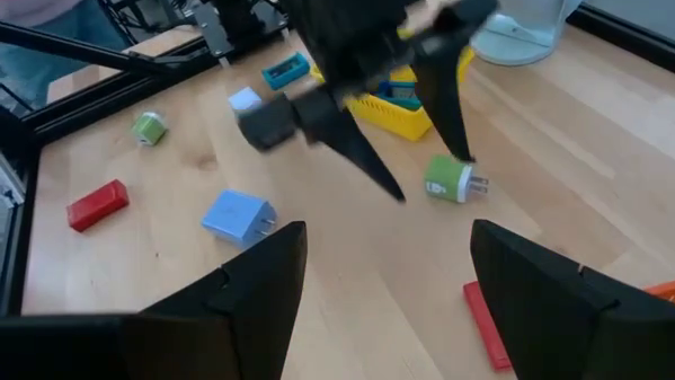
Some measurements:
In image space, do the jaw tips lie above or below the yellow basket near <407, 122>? below
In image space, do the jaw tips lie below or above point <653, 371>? above
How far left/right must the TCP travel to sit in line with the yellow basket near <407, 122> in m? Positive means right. 0.038
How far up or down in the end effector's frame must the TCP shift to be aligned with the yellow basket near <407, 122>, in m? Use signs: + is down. 0.025
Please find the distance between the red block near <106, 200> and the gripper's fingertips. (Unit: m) 0.435
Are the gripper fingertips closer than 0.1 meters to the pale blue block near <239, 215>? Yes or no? no
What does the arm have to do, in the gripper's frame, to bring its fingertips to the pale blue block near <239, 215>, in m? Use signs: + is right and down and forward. (-0.127, 0.105, 0.221)
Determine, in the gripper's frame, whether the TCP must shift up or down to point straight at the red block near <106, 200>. down
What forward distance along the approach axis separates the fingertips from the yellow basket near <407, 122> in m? 0.275
